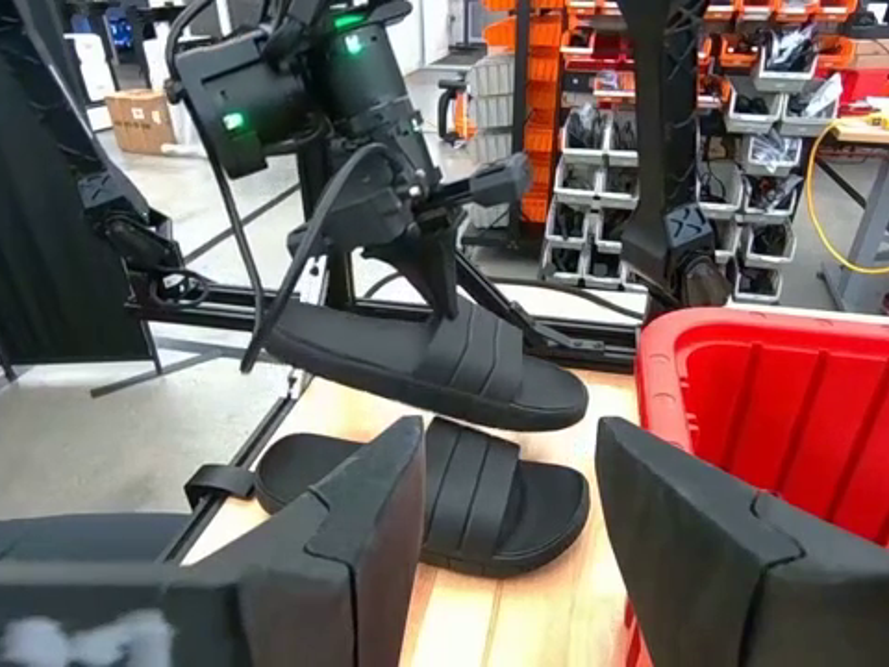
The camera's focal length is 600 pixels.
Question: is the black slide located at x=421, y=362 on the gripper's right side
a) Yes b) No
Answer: b

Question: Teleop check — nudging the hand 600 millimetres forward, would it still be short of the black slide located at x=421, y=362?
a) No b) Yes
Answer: a

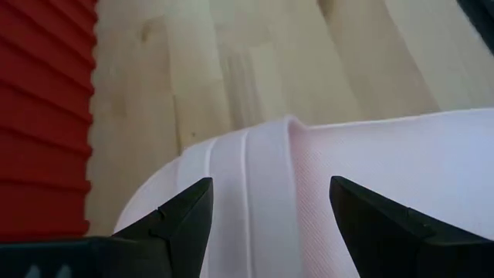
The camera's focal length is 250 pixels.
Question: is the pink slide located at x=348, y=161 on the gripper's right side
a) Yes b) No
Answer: a

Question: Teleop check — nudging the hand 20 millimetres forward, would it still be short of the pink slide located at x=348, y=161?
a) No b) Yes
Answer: b

